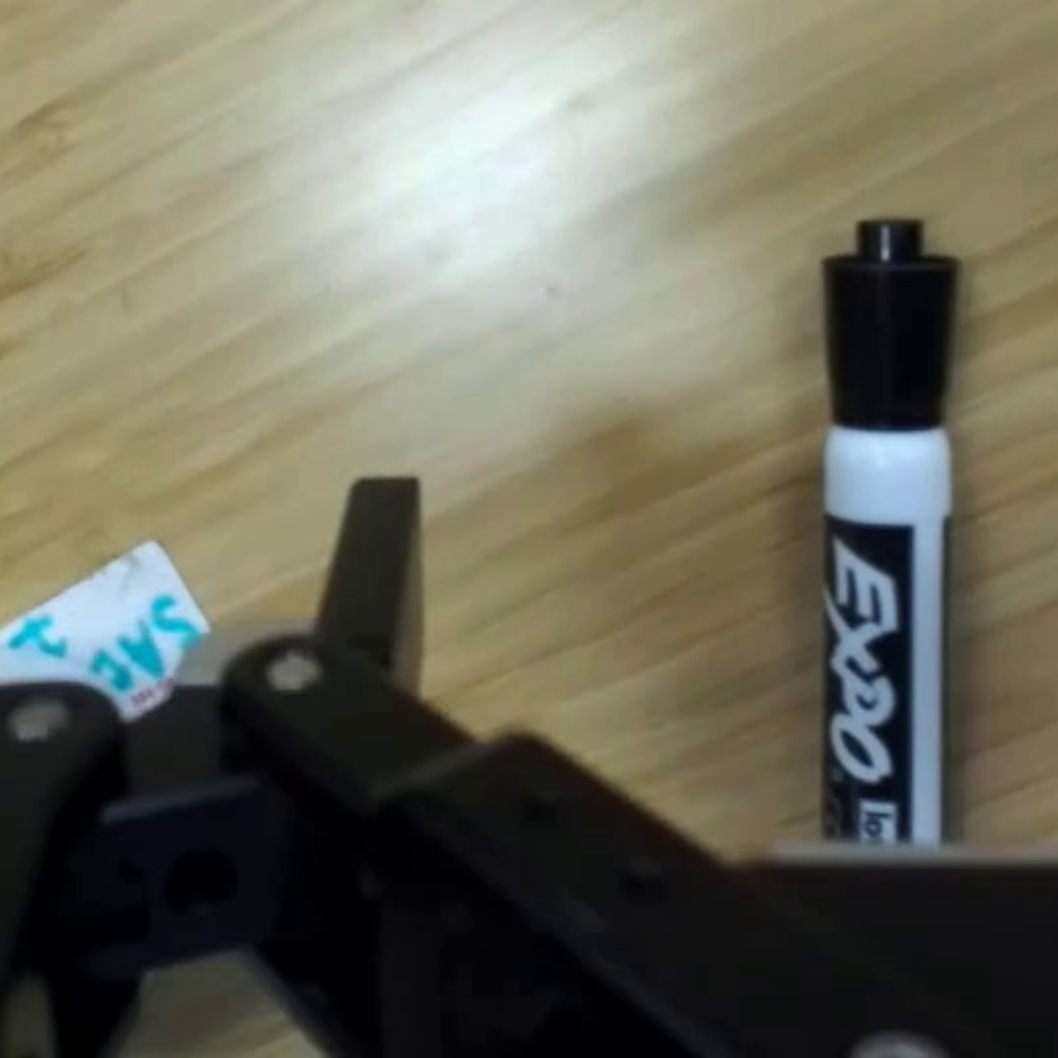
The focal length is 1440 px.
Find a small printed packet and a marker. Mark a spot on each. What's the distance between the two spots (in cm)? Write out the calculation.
Small printed packet: pixel (109, 638), depth ≈ 23.2 cm
Marker: pixel (887, 284), depth ≈ 18.7 cm
Difference in the image plane ≈ 12.7 cm
Depth difference = 23.2 - 18.7 = 4.5 cm
Distance = √(difference in the image plane² + depth difference²) = √(12.7² + 4.5²) = 13.5 cm
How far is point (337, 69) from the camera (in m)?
0.21
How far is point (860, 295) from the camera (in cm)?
18.9
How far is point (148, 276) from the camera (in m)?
0.22
